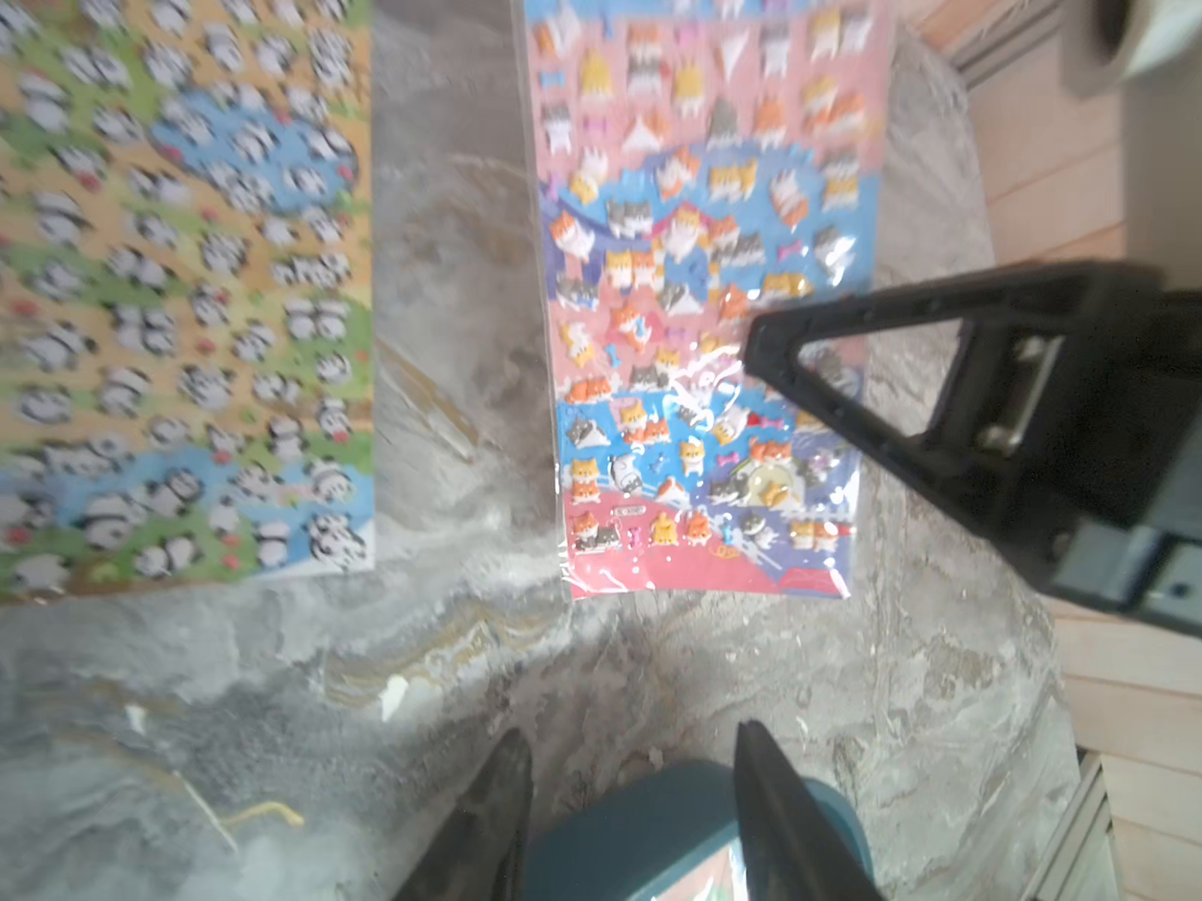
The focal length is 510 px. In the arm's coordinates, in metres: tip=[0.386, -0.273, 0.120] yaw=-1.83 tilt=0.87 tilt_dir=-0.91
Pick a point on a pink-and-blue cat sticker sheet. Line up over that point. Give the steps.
Pink-and-blue cat sticker sheet: at (705, 311)
Where the gripper would land: (463, 660)
Error right in the image ≈ 0.035 m
Error up in the image ≈ 0.098 m
Image right, in the arm's axes = (cos(yaw), sin(yaw)) = (cos(-1.83), sin(-1.83)) = (-0.256, -0.967)
Image up, in the arm's axes = (-sin(yaw), cos(yaw)) = (0.967, -0.256)
Move = error right × image right + error up × image up = 0.035 × (-0.256, -0.967) + 0.098 × (0.967, -0.256) = (0.086, -0.059) m
New position = tip + move = (0.386, -0.273) + (0.086, -0.059) = (0.472, -0.332) m
Length of the move = √(0.086² + (-0.059)²) = 0.104 m
Lined up before the move (within 0.02 m)? 0.104 ≥ 0.02, so no
